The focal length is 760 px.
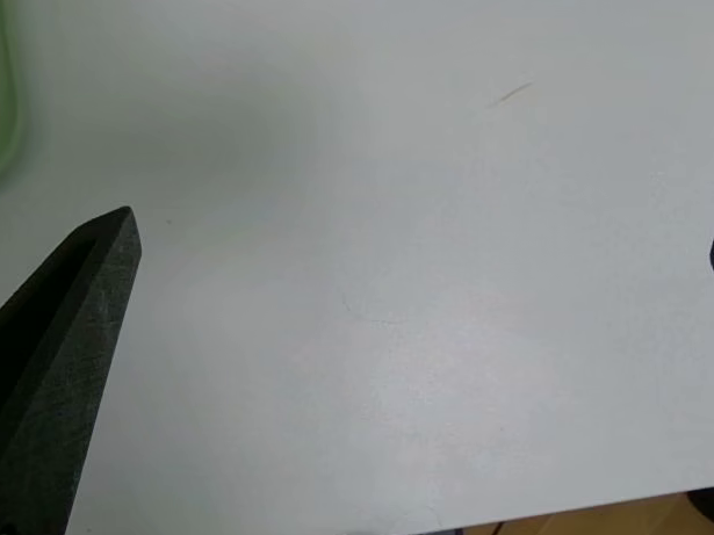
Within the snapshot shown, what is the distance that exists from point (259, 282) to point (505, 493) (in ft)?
0.48

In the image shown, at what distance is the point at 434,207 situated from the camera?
326 mm

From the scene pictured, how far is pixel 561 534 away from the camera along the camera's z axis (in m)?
1.34

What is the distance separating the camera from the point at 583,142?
0.33 metres

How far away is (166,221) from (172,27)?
79mm

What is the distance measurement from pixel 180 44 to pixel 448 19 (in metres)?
0.11

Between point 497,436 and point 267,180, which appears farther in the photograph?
point 497,436

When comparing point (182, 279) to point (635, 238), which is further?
point (635, 238)

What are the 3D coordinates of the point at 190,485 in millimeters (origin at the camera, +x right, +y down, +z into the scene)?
(-71, 94, 322)

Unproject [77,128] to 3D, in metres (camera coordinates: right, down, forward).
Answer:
(-0.113, -0.057, 0.305)

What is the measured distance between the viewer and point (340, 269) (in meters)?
0.32

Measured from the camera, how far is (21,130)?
30.1 centimetres

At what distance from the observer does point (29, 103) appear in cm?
30.2

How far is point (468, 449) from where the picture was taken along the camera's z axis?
337 millimetres

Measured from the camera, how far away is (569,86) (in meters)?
0.33

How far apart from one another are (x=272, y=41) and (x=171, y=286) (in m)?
0.11

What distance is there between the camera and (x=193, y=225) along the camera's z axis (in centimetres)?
31.4

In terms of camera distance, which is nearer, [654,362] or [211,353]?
[211,353]

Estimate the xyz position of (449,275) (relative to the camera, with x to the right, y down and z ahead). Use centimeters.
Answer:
(4.0, 0.4, 32.9)

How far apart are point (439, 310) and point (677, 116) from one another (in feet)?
0.45

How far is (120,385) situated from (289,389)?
0.233ft
